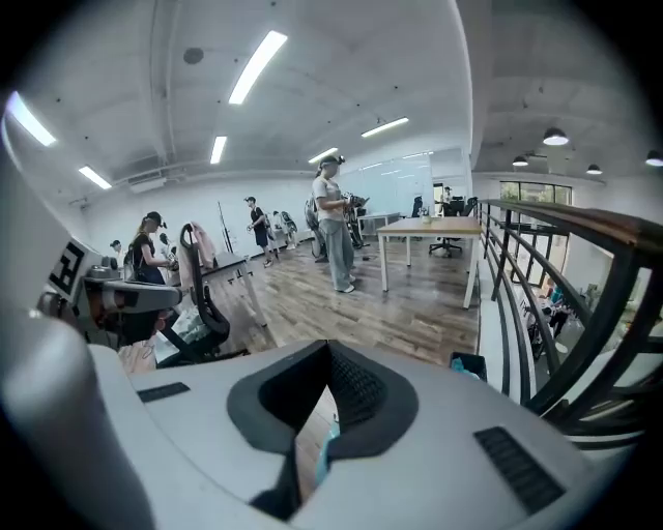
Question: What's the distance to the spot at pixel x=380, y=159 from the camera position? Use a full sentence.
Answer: The camera depth at the spot at pixel x=380, y=159 is 426 cm.

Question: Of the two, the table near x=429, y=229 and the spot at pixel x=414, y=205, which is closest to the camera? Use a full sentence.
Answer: Looking at the table near x=429, y=229 and the spot at pixel x=414, y=205, what sits nearer the lens is the table near x=429, y=229.

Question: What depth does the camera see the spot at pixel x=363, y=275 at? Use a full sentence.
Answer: The camera's distance to the spot at pixel x=363, y=275 comes out to 239 cm.

